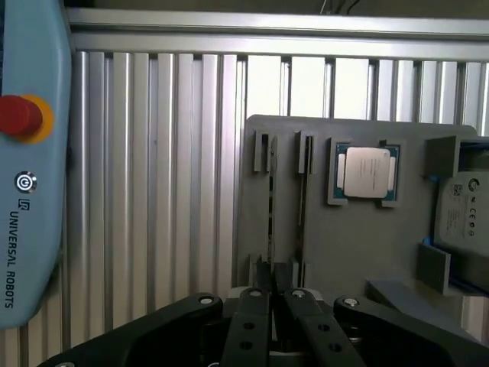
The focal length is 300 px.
Q: the square silver processor chip how wide
Measure in centimeters. Digits only.
A: 3.9
